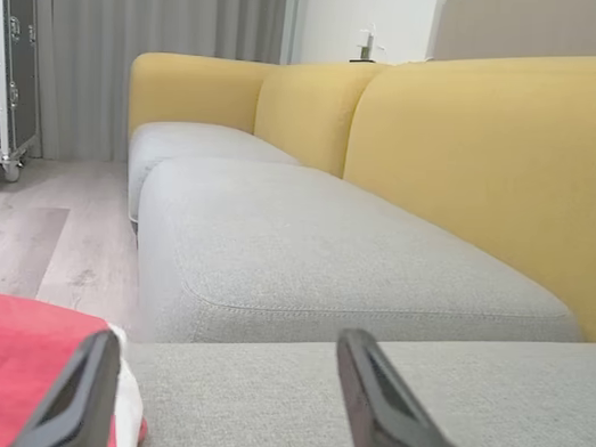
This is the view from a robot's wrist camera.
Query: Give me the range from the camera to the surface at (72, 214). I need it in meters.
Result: Roughly 2.159 meters from the viewpoint.
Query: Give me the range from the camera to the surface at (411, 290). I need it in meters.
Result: Roughly 0.729 meters from the viewpoint.
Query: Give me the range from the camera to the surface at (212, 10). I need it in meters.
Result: Roughly 3.537 meters from the viewpoint.
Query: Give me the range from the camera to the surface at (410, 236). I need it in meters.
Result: Roughly 0.949 meters from the viewpoint.
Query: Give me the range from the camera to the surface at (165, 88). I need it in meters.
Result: Roughly 2.732 meters from the viewpoint.
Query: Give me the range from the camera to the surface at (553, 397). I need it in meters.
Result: Roughly 0.413 meters from the viewpoint.
